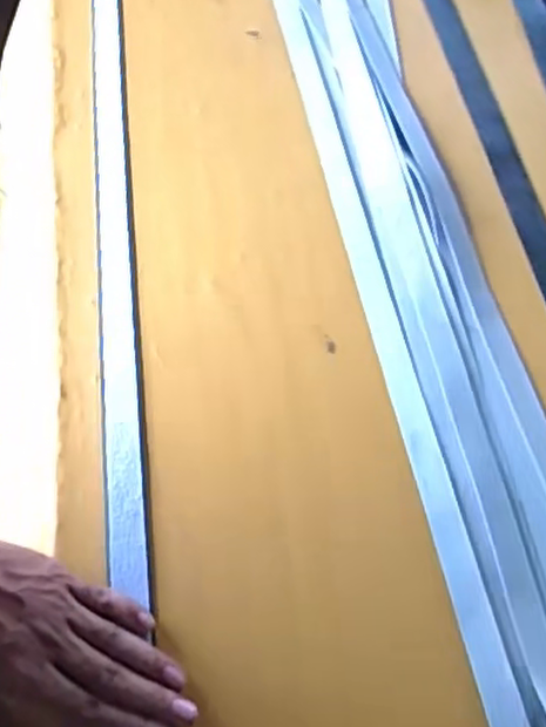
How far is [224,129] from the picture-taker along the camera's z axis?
0.713m

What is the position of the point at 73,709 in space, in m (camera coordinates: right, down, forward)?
(-0.117, 0.199, 0.487)

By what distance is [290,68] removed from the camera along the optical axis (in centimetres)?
74.9

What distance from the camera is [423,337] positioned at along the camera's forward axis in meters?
0.630

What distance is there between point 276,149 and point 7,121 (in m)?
0.276

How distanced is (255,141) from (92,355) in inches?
9.67

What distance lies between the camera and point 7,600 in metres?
0.491

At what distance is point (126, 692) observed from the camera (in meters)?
0.495

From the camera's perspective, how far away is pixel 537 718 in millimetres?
516

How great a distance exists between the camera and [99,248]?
64.0cm

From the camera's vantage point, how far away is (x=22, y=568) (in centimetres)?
50.9

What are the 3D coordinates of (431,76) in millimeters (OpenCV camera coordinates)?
(152, -281, 769)

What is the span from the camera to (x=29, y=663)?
0.483 meters

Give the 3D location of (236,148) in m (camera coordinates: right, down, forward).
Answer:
(-0.034, -0.194, 0.705)
